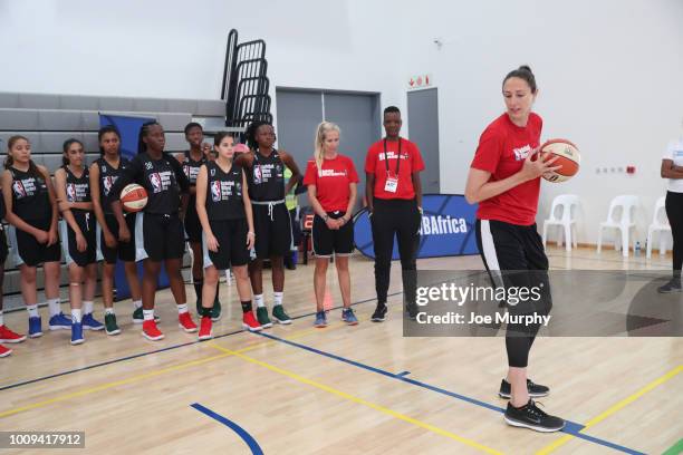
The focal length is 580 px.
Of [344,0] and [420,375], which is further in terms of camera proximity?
[344,0]

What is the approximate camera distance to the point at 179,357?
423 cm

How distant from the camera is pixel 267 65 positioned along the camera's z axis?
8.74 metres

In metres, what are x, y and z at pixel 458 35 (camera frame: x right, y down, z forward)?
(2.06, -3.41, 10.19)

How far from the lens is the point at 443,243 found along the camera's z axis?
855 centimetres

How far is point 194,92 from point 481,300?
5.59 m

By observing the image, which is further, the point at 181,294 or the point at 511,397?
the point at 181,294

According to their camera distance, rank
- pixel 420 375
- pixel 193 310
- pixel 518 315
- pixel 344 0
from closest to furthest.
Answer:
1. pixel 518 315
2. pixel 420 375
3. pixel 193 310
4. pixel 344 0

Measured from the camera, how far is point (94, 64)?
792 centimetres

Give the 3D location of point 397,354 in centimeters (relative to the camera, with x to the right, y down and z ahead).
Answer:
(40, 90, 411)

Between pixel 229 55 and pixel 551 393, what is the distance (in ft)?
24.3

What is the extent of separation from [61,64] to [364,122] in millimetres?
5461

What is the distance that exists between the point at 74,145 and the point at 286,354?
2.48 metres

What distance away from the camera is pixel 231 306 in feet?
19.1

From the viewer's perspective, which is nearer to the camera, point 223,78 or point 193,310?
point 193,310

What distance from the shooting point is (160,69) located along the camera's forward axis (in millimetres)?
8523

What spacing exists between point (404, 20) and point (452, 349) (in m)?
8.49

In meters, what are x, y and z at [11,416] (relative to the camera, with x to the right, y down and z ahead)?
(-1.87, 1.07, 3.26)

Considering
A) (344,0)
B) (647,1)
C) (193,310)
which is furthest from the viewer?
(344,0)

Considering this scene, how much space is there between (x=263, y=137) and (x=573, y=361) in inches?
112

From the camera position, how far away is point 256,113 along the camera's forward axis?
26.6 ft

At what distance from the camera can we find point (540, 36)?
907 cm

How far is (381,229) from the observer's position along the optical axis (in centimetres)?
478
